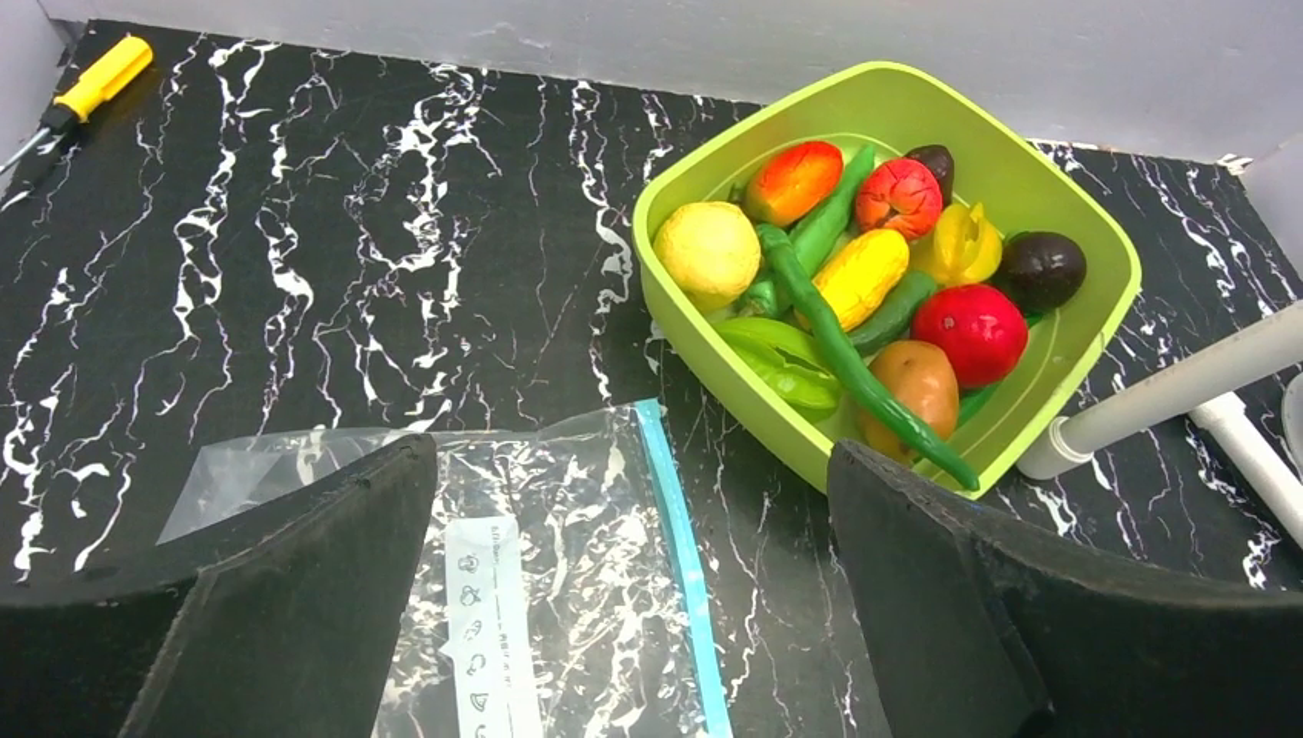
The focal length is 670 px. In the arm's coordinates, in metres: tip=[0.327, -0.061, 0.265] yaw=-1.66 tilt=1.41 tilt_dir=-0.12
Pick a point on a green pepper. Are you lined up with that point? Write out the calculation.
Green pepper: at (772, 345)
Spot straight below the gripper: (534, 636)
Gap right in the image ≈ 0.133 m
Gap up in the image ≈ 0.174 m
Image right, in the arm's axes = (cos(yaw), sin(yaw)) = (cos(-1.66), sin(-1.66)) = (-0.089, -0.996)
Image up, in the arm's axes = (-sin(yaw), cos(yaw)) = (0.996, -0.089)
Move = gap right * image right + gap up * image up = 0.133 * (-0.089, -0.996) + 0.174 * (0.996, -0.089) = (0.161, -0.148) m
New position = tip + move = (0.327, -0.061) + (0.161, -0.148) = (0.488, -0.209) m
Distance to move = sqrt(0.161^2 + (-0.148)^2) = 0.219 m
Lined up (within 0.02 m)? 0.219 >= 0.02, so no
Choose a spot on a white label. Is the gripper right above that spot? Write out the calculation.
White label: at (486, 646)
Spot straight below the gripper: (534, 636)
Gap right in the image ≈ -0.025 m
Gap up in the image ≈ -0.010 m
Image right, in the arm's axes = (cos(yaw), sin(yaw)) = (cos(-1.66), sin(-1.66)) = (-0.089, -0.996)
Image up, in the arm's axes = (-sin(yaw), cos(yaw)) = (0.996, -0.089)
Move = gap right * image right + gap up * image up = -0.025 * (-0.089, -0.996) + (-0.010) * (0.996, -0.089) = (-0.008, 0.026) m
New position = tip + move = (0.327, -0.061) + (-0.008, 0.026) = (0.319, -0.035) m
Distance to move = sqrt((-0.008)^2 + 0.026^2) = 0.027 m
Lined up (within 0.02 m)? 0.027 >= 0.02, so no
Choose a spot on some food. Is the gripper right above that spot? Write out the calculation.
Food: at (707, 246)
Spot straight below the gripper: (534, 636)
Gap right in the image ≈ 0.085 m
Gap up in the image ≈ 0.227 m
Image right, in the arm's axes = (cos(yaw), sin(yaw)) = (cos(-1.66), sin(-1.66)) = (-0.089, -0.996)
Image up, in the arm's axes = (-sin(yaw), cos(yaw)) = (0.996, -0.089)
Move = gap right * image right + gap up * image up = 0.085 * (-0.089, -0.996) + 0.227 * (0.996, -0.089) = (0.219, -0.105) m
New position = tip + move = (0.327, -0.061) + (0.219, -0.105) = (0.546, -0.166) m
Distance to move = sqrt(0.219^2 + (-0.105)^2) = 0.243 m
Lined up (within 0.02 m)? 0.243 >= 0.02, so no
